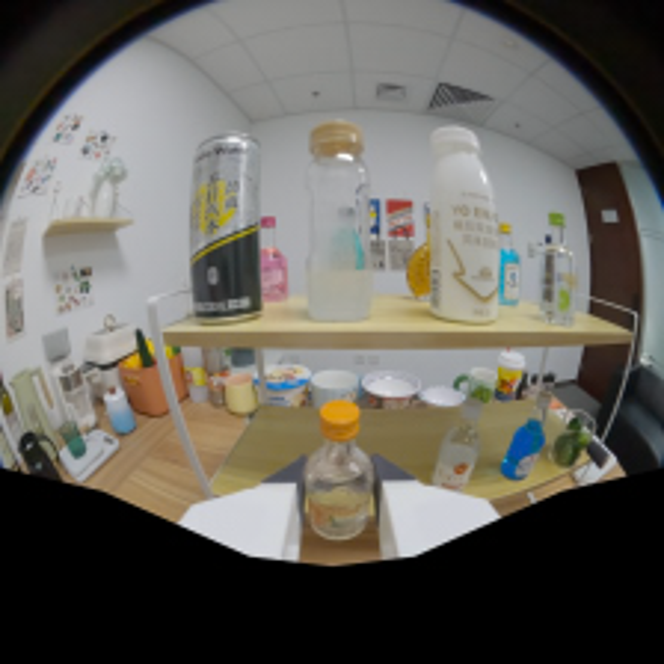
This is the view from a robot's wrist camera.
If I drew a straight line from the bowls near x=339, y=389 to pixel x=404, y=158, how long would it be, in centimeters? Digits only. Write missing for anything that's not in the picture.
195.3

I'm trying to tell which is farther from the camera, the shelf near x=401, y=327 or pixel x=523, y=247. Write missing for anything that's not in the picture.
pixel x=523, y=247

Point to any table. Write missing for anything that's not in the picture.
x=268, y=446

From where this photo was taken, how far away is the small orange-capped bottle, in centimeters? Digits only. Write missing for anything that's not in the picture.
9.9

